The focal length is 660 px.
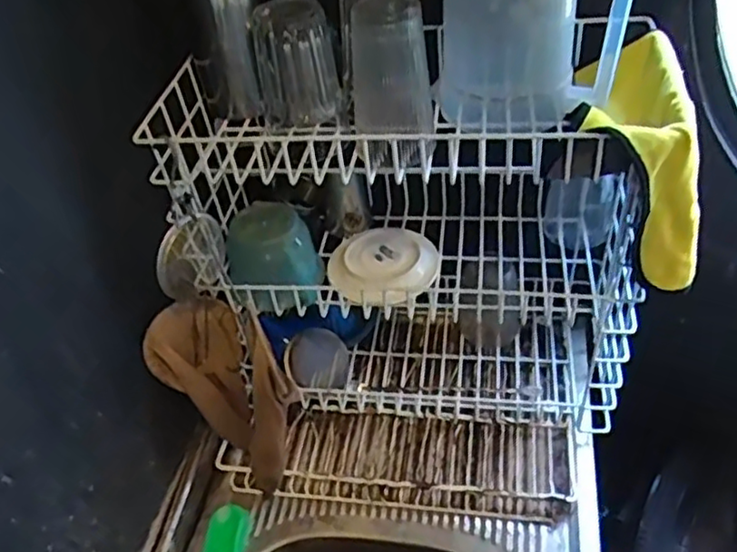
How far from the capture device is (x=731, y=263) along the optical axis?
907 mm

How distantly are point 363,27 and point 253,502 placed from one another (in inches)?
22.99

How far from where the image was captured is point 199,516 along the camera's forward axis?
832 mm

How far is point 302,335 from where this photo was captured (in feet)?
2.974

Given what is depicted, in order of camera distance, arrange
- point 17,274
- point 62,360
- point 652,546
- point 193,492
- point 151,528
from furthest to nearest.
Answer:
1. point 652,546
2. point 193,492
3. point 151,528
4. point 62,360
5. point 17,274

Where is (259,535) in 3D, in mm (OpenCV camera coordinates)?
(-135, 319, 813)

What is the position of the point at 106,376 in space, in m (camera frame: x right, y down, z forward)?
(-0.259, 0.099, 0.654)

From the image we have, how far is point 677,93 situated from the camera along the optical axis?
22.35 inches

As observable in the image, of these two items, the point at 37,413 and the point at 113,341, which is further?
the point at 113,341

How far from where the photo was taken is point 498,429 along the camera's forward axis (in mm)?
853

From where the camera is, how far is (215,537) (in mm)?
772

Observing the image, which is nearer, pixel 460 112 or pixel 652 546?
pixel 460 112

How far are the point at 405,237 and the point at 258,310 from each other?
0.200m

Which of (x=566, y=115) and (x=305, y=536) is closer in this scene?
(x=566, y=115)

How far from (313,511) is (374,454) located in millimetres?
103

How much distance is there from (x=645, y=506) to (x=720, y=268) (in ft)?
1.491

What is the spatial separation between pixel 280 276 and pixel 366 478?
0.912ft

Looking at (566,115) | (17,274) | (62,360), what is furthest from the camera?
(566,115)

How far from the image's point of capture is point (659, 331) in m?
1.009

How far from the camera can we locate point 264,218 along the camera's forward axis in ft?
2.508

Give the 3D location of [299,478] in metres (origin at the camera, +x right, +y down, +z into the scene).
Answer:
(-0.086, 0.256, 0.833)

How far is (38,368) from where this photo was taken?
555 mm

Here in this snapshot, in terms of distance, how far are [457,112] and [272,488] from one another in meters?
0.502
